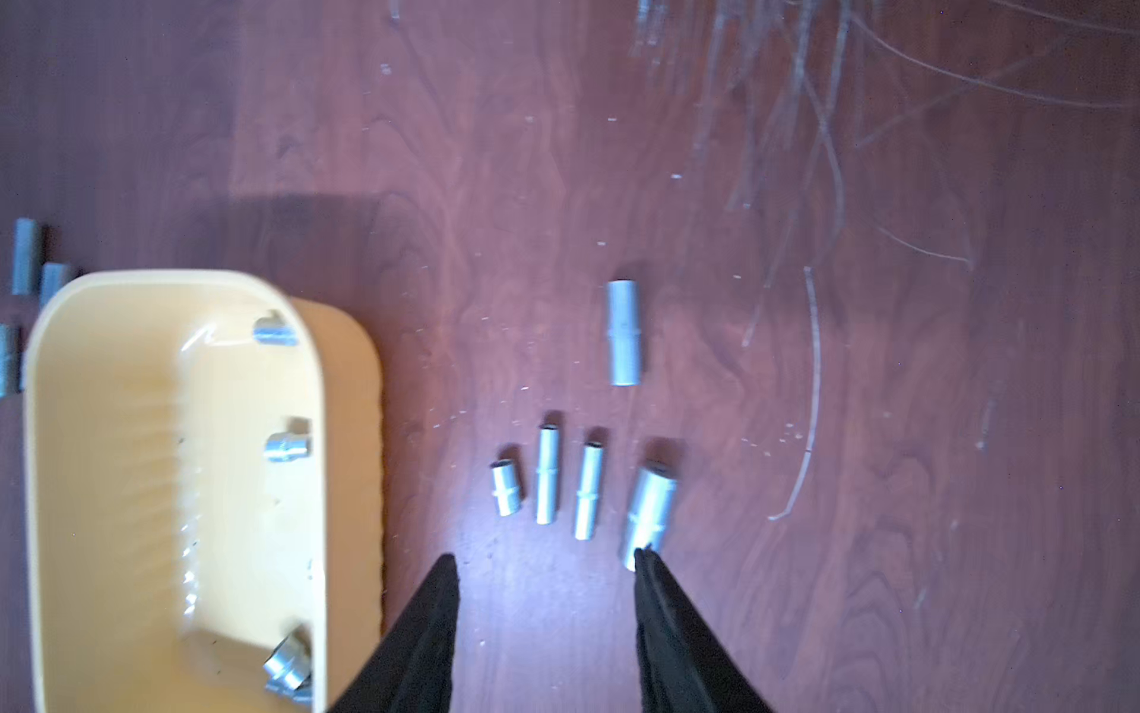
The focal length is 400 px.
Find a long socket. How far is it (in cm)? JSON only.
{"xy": [548, 434], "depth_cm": 20.3}
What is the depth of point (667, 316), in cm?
19.9
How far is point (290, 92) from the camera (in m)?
0.233
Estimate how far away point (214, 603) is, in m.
0.252
